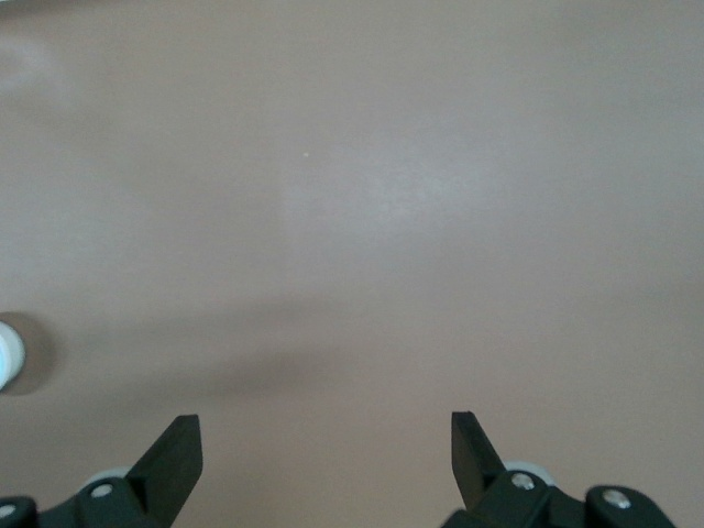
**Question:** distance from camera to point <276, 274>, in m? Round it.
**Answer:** The camera is 0.62m from point <276, 274>.

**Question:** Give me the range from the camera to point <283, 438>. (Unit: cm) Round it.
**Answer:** I'd estimate 63cm.

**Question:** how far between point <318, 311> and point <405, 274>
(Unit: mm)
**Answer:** Estimated: 138mm.

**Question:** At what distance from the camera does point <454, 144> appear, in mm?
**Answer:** I'd say 613mm.

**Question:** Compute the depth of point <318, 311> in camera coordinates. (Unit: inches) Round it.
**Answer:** The depth is 24in.

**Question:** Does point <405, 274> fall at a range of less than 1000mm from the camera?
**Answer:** Yes.

